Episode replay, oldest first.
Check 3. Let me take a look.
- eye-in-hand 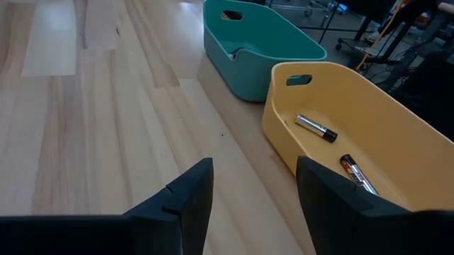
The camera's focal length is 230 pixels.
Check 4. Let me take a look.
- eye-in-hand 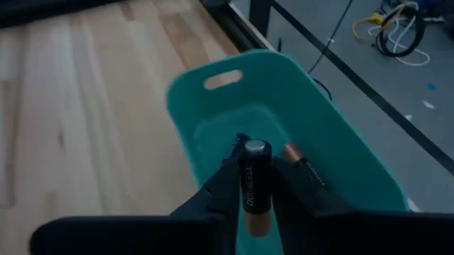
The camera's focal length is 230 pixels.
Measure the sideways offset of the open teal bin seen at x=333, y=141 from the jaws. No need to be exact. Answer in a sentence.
In the left-right direction, the open teal bin seen at x=333, y=141 is displaced from the claw by 0.06 metres right.
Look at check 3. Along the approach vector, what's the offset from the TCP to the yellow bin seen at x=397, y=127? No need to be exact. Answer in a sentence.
The yellow bin seen at x=397, y=127 lies ahead of the gripper tips, along the gripper axis, by 0.08 metres.
